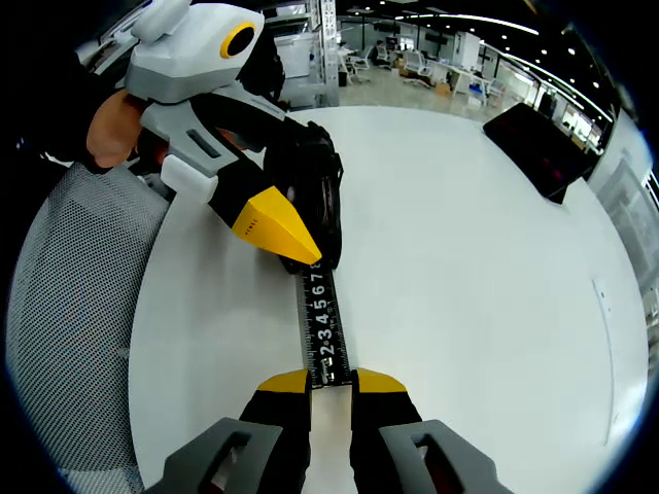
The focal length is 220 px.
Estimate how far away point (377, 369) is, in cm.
13.1
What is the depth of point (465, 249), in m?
0.177
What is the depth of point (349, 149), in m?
0.273
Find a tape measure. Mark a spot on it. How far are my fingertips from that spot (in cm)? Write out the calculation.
Where the fingertips would meet: at (338, 361), depth ≈ 12.5 cm
Tape measure: at (325, 354), depth ≈ 11.2 cm
Ahead = object depth − fingertip depth = 11.2 − 12.5 = -1.3 cm
Right of the fingertips ≈ -0.7 cm
Down from the fingertips ≈ -1.1 cm
Distance = √(ahead² + right² + down²) = √((-1.3)² + (-0.7)² + (-1.1)²) = 1.8 cm
